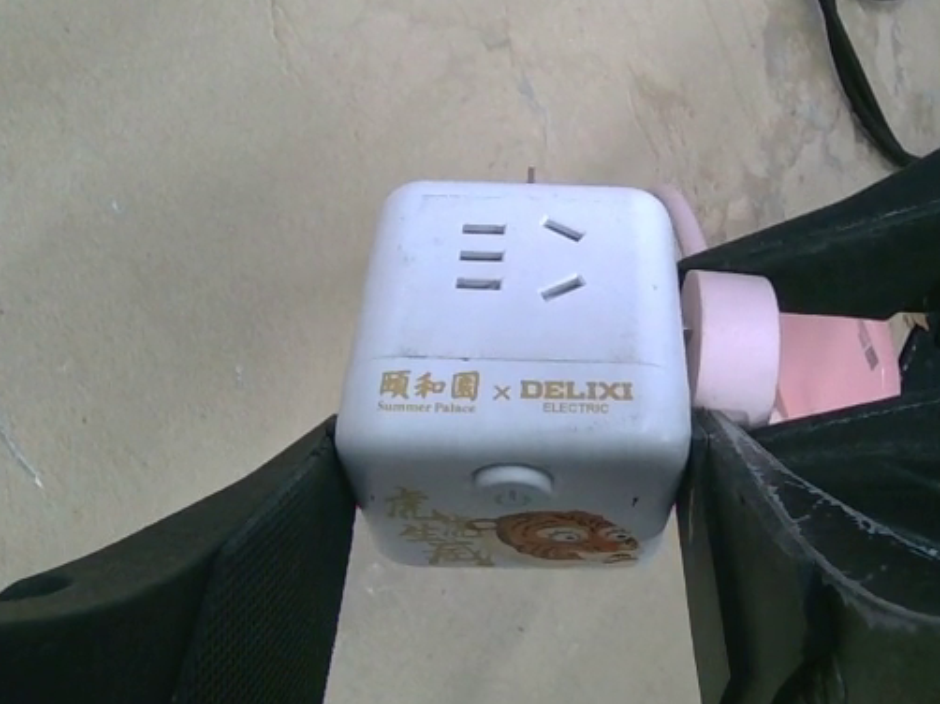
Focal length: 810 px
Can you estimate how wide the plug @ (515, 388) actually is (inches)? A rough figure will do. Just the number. 2
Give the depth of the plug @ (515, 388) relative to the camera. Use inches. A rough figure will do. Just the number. 5
